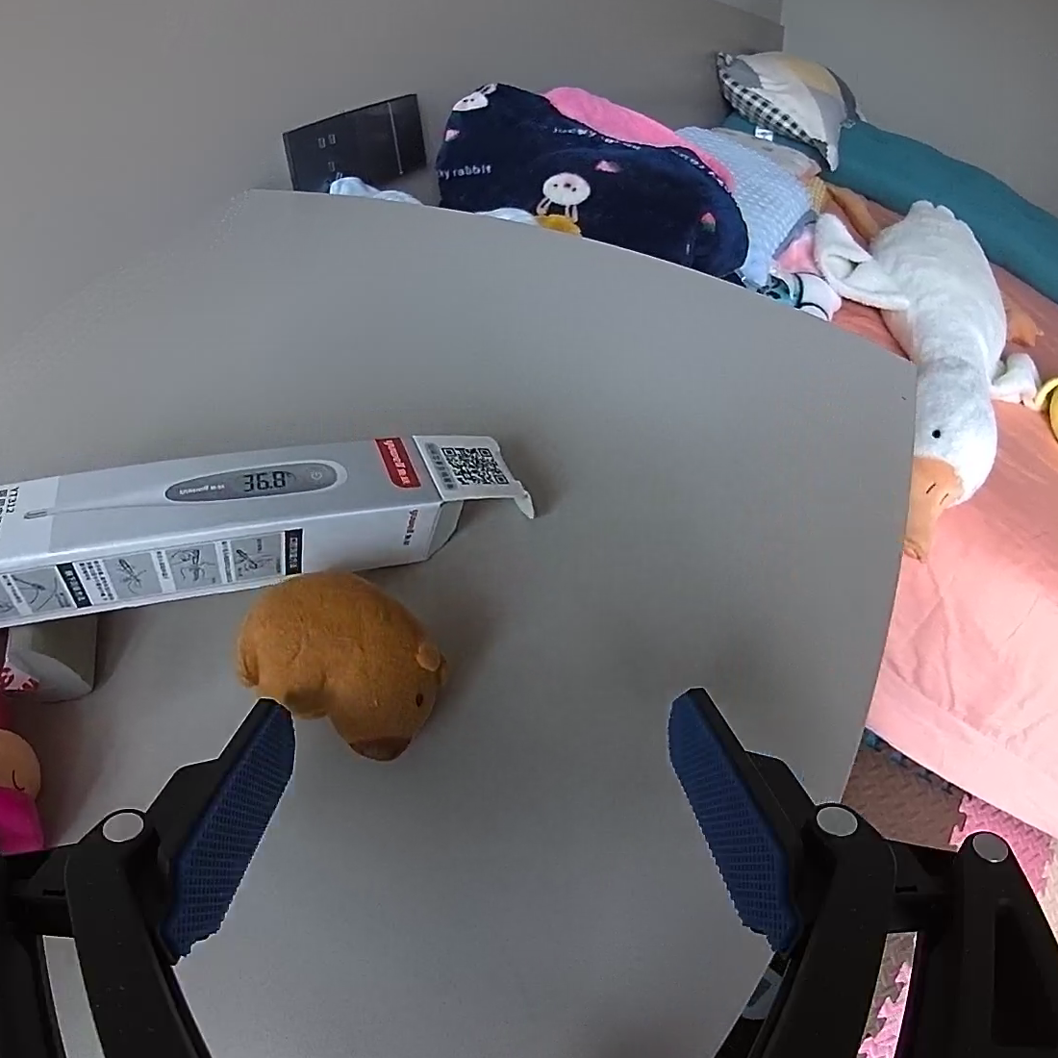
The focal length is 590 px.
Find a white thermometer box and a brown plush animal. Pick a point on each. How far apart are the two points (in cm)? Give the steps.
White thermometer box: at (191, 520), depth ≈ 12.3 cm
Brown plush animal: at (340, 665), depth ≈ 11.9 cm
Offset across the image ≈ 4.8 cm
Depth offset = 12.3 - 11.9 = 0.4 cm
Distance = √(offset across the image² + depth offset²) = √(4.8² + 0.4²) = 4.8 cm
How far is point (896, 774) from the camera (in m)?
0.768
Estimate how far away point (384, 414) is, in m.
0.205
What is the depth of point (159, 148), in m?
0.315
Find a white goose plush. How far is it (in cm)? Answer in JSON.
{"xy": [943, 338], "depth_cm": 58.1}
